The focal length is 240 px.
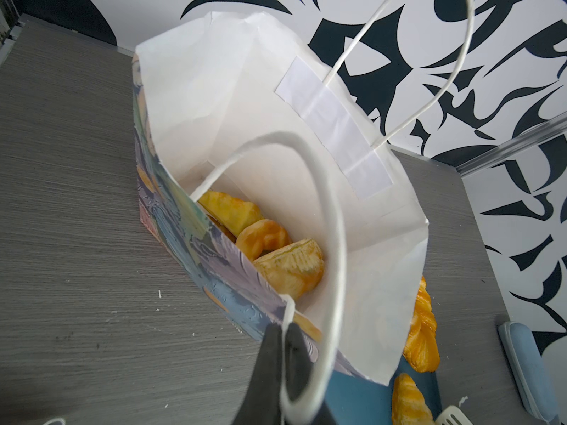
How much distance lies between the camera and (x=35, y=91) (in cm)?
33.6

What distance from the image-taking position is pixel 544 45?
0.461 m

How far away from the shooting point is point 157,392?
29.1 centimetres

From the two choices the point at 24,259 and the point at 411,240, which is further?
the point at 24,259

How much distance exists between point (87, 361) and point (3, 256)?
0.148m

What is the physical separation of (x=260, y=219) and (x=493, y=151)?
833 mm

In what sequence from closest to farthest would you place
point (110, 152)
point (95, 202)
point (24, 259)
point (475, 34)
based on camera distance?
point (24, 259) < point (95, 202) < point (110, 152) < point (475, 34)

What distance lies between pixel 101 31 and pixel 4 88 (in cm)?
17.8

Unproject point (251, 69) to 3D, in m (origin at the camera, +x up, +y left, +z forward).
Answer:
(0.120, 0.029, 0.207)

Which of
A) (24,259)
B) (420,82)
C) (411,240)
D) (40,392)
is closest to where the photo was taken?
(411,240)

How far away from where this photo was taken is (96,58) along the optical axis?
392 mm

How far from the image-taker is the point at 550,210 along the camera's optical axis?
644 millimetres

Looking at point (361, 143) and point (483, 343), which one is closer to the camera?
point (361, 143)

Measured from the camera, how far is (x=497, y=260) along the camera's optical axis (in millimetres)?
730

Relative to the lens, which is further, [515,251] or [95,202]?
[515,251]

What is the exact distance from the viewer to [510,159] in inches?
28.66

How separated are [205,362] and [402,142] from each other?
0.707m

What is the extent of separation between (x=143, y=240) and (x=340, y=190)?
27.9 cm

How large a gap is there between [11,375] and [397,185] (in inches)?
16.42

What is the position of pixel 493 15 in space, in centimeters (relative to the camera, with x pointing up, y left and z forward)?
(32.4, -36.8, 41.0)

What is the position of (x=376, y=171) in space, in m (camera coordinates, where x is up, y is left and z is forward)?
(0.034, -0.081, 0.207)

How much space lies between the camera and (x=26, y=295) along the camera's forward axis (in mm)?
266

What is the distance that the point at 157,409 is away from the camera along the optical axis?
28.7 cm
